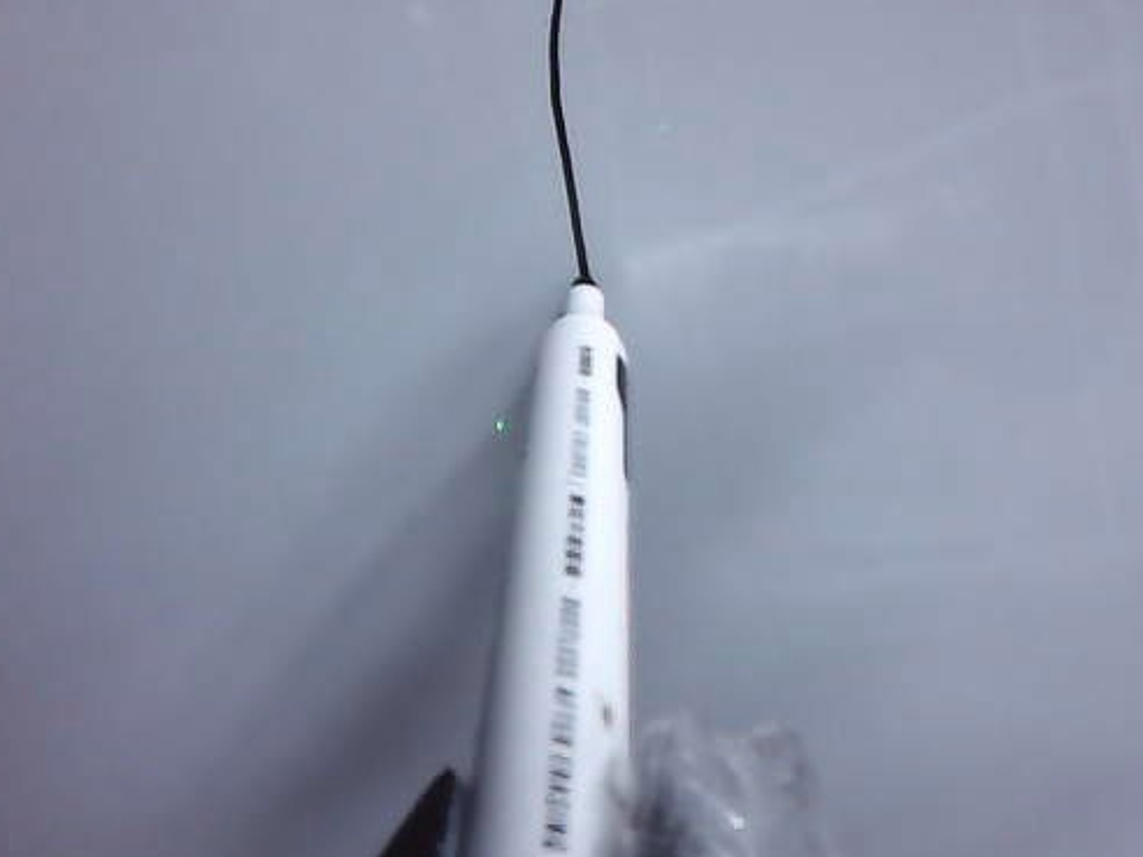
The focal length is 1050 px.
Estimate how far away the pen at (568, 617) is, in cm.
10.9
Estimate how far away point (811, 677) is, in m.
0.197
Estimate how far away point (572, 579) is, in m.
0.108
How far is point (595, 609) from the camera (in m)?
0.105
